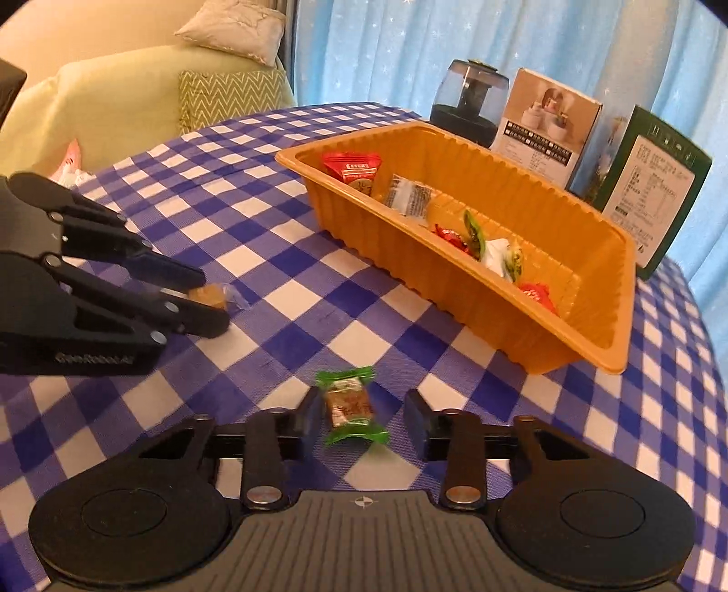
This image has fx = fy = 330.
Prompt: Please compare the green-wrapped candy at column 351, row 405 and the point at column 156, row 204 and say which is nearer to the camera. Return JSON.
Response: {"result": "green-wrapped candy at column 351, row 405"}

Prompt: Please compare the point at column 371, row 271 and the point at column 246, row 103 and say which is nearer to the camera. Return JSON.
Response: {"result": "point at column 371, row 271"}

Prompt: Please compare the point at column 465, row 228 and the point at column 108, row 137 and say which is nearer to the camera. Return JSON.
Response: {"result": "point at column 465, row 228"}

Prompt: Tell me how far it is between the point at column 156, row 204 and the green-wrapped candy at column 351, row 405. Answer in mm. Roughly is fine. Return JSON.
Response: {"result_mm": 272}

